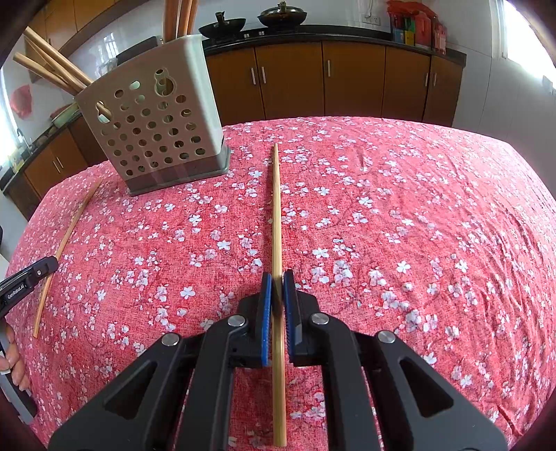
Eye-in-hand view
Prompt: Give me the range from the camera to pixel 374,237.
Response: Pixel 374,237 sits about 0.143 metres away.

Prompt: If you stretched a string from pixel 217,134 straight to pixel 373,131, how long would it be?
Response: About 0.200 metres.

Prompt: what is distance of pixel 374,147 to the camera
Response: Roughly 0.222 metres.

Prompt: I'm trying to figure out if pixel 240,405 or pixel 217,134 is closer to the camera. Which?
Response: It's pixel 240,405.

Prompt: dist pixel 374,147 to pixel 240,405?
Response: It comes to 0.267 metres.

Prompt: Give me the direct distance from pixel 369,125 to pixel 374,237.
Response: roughly 0.203 metres

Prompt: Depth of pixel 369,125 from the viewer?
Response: Pixel 369,125 sits about 0.262 metres away.

